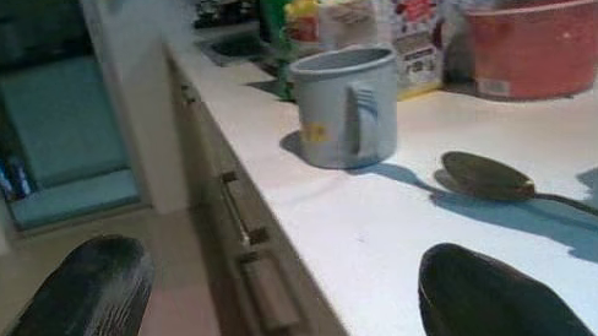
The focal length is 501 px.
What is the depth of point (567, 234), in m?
0.262
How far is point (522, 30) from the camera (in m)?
0.431
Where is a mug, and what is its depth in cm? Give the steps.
Position in the image: (342, 107)
Edges: (298, 114), (397, 97)
Size in pixels = sqrt((397 - 298)**2 + (114 - 97)**2) = 100 px
True size ~ 7.7 cm
Distance from the camera = focal length * true size / size in pixels = 501 * 7.7 / 100 = 38.6 cm
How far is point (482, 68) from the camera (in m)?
0.476
